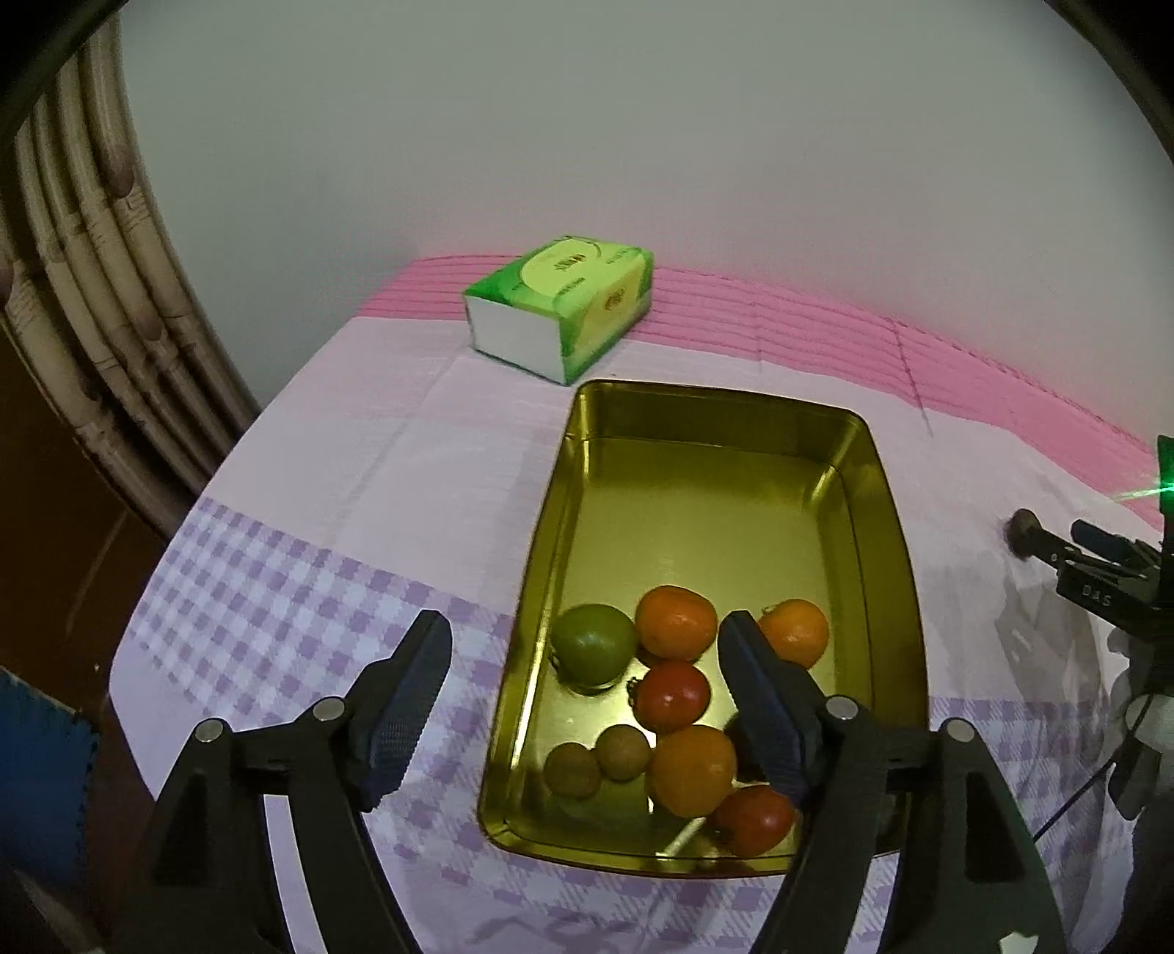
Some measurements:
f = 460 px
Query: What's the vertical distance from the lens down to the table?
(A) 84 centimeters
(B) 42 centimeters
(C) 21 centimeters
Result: C
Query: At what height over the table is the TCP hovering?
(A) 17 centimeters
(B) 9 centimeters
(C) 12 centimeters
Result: B
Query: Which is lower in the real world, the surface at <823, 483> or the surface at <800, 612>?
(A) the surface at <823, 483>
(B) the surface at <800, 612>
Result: A
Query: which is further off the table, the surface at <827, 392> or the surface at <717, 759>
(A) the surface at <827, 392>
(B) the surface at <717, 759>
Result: B
